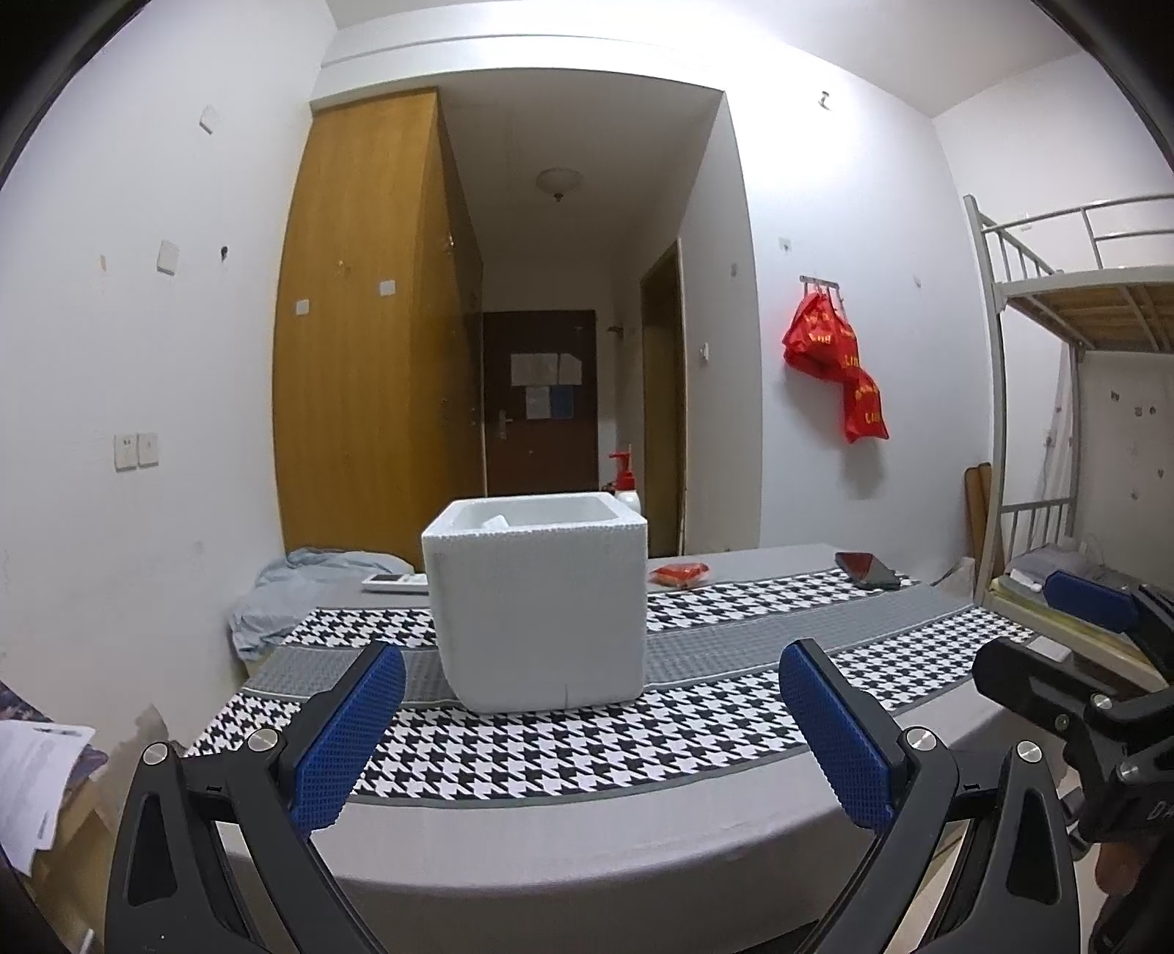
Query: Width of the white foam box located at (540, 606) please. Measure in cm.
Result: about 17 centimetres
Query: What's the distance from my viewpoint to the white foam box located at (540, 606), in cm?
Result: about 34 centimetres
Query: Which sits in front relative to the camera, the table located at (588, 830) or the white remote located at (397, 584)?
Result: the table
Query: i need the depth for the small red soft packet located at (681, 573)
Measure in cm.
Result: about 65 centimetres
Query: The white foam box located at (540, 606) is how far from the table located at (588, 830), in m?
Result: about 0.17 metres
